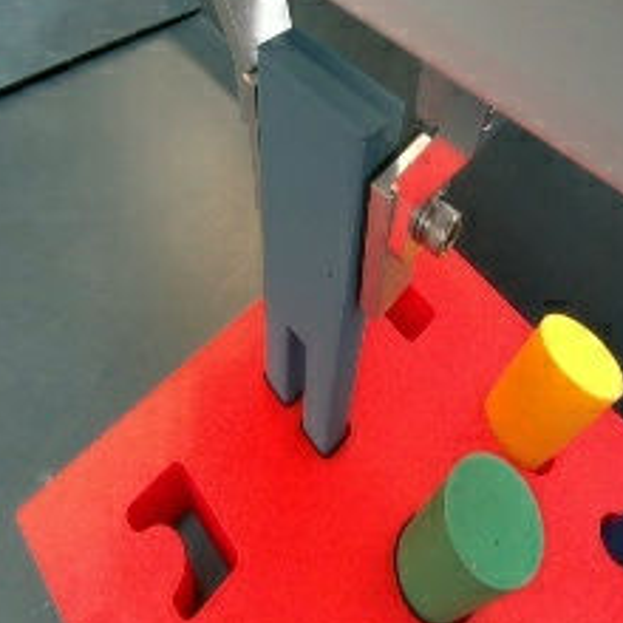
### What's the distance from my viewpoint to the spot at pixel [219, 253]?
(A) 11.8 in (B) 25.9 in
A

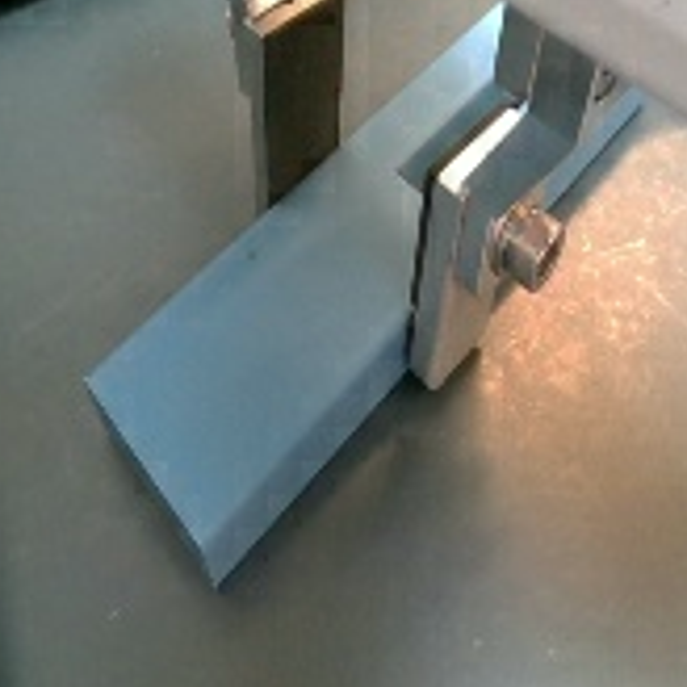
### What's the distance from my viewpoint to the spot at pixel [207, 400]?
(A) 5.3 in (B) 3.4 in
A

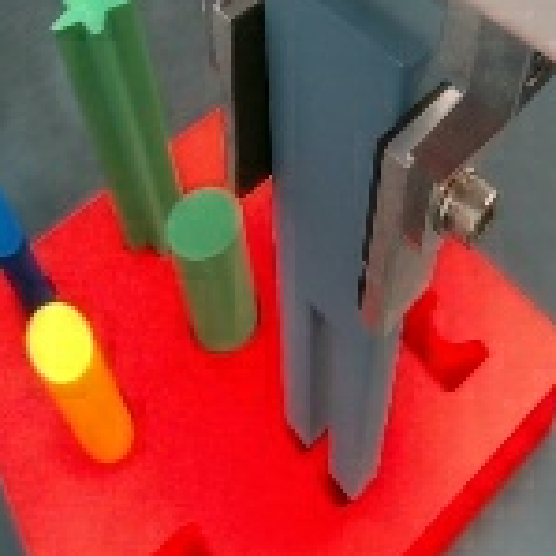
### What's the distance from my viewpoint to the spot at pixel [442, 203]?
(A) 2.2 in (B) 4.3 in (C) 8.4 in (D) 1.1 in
B

